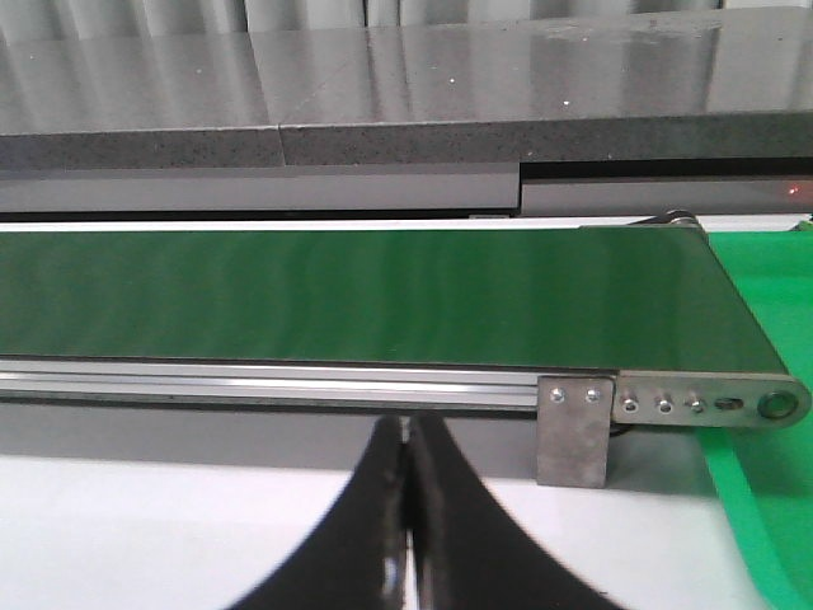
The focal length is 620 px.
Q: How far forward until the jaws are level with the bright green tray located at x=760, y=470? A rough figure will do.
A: About 16 centimeters.
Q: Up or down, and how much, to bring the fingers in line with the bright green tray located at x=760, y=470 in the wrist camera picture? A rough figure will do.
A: 12 centimeters down.
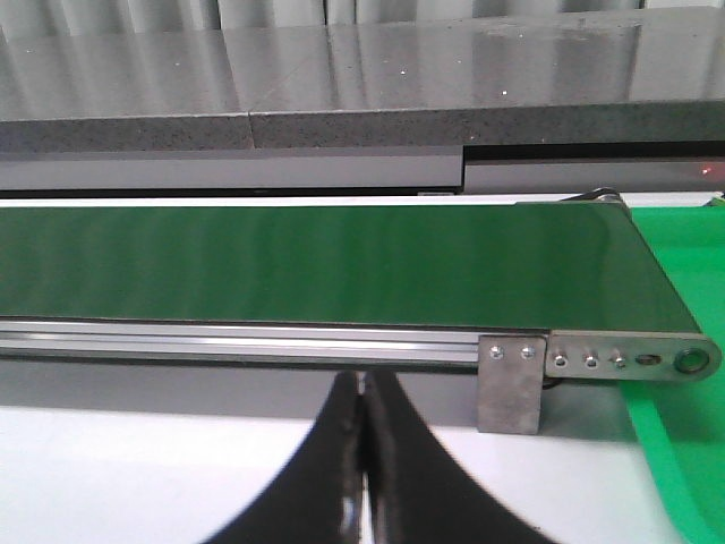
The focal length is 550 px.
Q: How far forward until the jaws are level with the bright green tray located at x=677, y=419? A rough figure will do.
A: About 16 centimeters.
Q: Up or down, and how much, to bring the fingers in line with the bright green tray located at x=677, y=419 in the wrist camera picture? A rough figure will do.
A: 12 centimeters down.
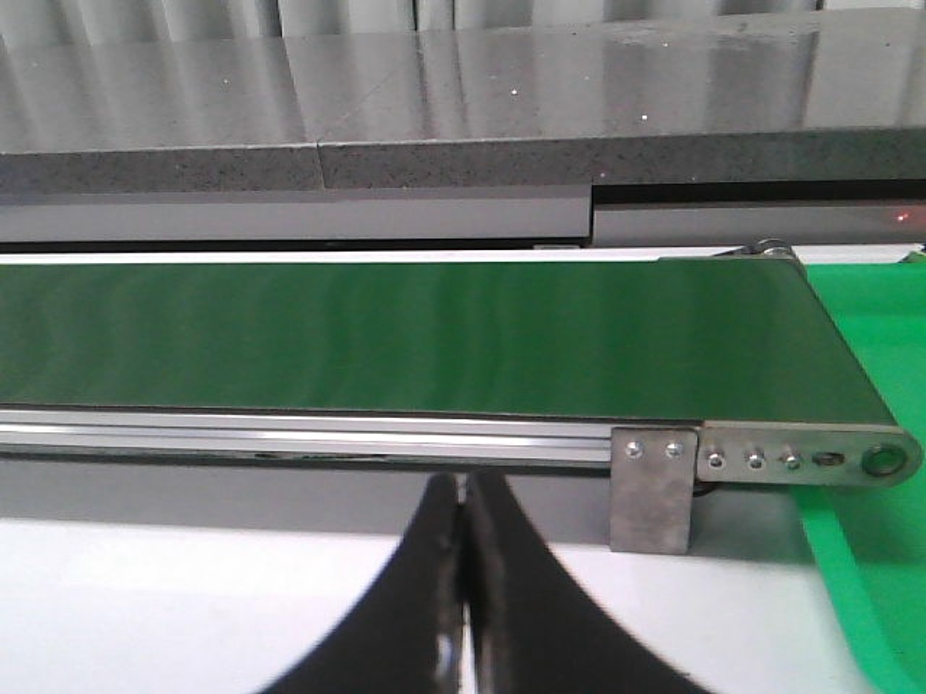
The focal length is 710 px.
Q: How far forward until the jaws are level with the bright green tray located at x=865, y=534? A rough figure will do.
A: About 16 centimeters.
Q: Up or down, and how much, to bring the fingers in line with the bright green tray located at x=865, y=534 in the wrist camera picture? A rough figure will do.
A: 12 centimeters down.
